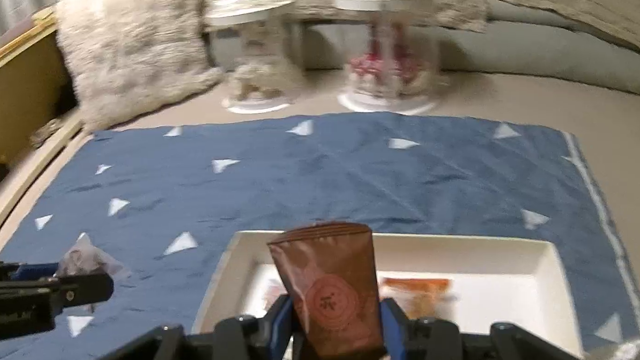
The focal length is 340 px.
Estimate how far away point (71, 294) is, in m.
0.127
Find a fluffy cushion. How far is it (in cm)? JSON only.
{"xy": [131, 44], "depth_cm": 57.9}
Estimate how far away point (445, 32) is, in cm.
68.9
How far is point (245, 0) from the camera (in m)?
0.561
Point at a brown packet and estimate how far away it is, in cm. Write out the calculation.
Position in the image: (324, 263)
Edges: (294, 306), (377, 289)
Apparent size = √((377 − 294)² + (306 − 289)²) = 85 px
Real size ≈ 3.2 cm
Distance from the camera = focal length × real size ÷ apparent size = 340 × 3.2 ÷ 85 = 12.8 cm
